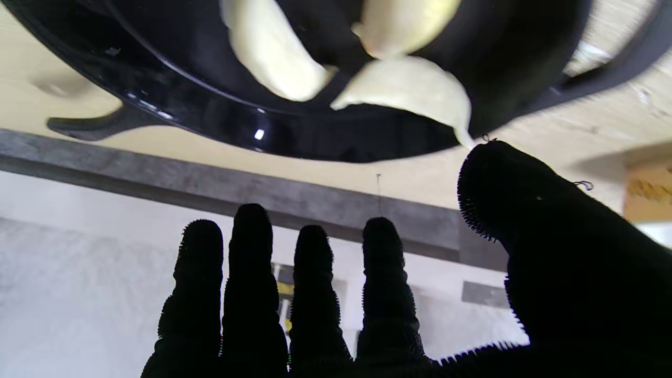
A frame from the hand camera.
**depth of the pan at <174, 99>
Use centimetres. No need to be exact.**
19 cm

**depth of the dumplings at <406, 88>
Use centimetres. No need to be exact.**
15 cm

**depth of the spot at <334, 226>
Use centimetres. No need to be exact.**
47 cm

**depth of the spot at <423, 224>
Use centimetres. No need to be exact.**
51 cm

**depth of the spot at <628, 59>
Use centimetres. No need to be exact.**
9 cm

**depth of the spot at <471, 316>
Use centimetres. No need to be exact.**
50 cm

